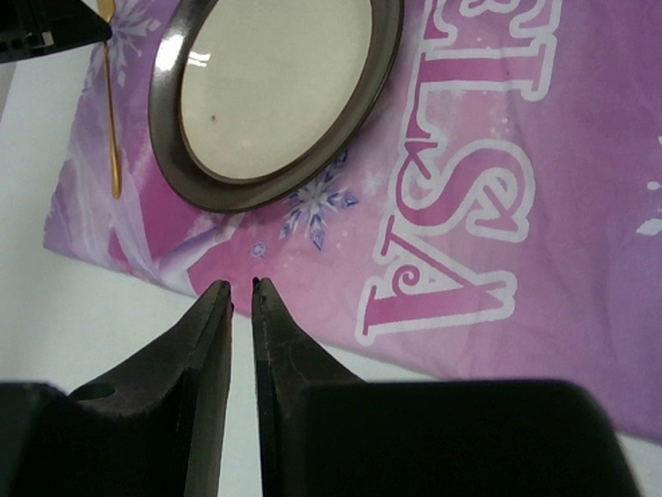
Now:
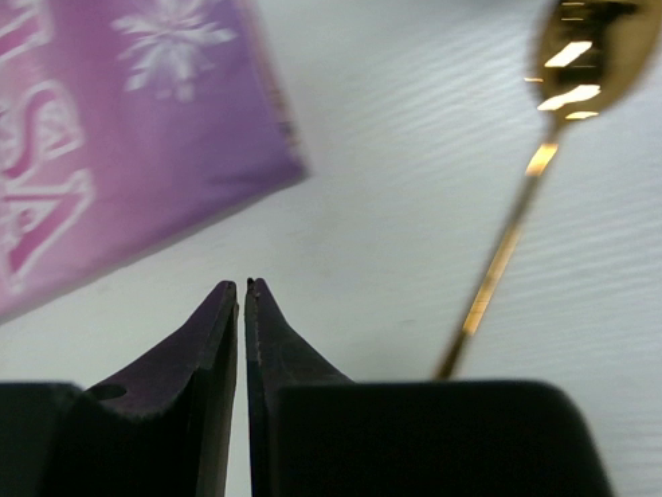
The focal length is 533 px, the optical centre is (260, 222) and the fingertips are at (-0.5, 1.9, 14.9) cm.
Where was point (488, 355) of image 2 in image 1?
out of view
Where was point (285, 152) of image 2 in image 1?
out of view
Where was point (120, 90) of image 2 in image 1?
[627, 224]
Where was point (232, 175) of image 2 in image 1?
out of view
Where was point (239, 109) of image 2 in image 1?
out of view
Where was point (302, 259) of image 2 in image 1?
out of view
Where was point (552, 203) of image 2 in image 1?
out of view
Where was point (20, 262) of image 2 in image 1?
[382, 318]
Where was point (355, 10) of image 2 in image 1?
out of view
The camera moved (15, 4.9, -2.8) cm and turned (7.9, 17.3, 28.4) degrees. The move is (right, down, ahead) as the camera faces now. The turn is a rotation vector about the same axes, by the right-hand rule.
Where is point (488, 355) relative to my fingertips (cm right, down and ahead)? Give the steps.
Match in image 1: out of view, so can't triangulate
Depth by eye ≈ 21.1 cm
Right of the camera = (x - centre x) × depth / focal length = (488 - 260) × 21.1 / 533 = 9.0 cm
Down from the camera = (y - centre y) × depth / focal length = (355 - 222) × 21.1 / 533 = 5.3 cm
Offset = (right, down, depth) - fingertips = (9.0, 5.3, 21.1) - (-0.5, 1.9, 14.9) = (9.5, 3.4, 6.2) cm
Between the fingers? no
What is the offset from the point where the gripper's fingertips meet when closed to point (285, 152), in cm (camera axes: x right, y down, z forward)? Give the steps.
Match in image 1: out of view, so can't triangulate
Depth by eye ≈ 24.1 cm
Right of the camera = (x - centre x) × depth / focal length = (285 - 260) × 24.1 / 533 = 1.1 cm
Down from the camera = (y - centre y) × depth / focal length = (152 - 222) × 24.1 / 533 = -3.2 cm
Offset = (right, down, depth) - fingertips = (1.1, -3.2, 24.1) - (-0.5, 1.9, 14.9) = (1.6, -5.1, 9.2) cm
Between the fingers? no
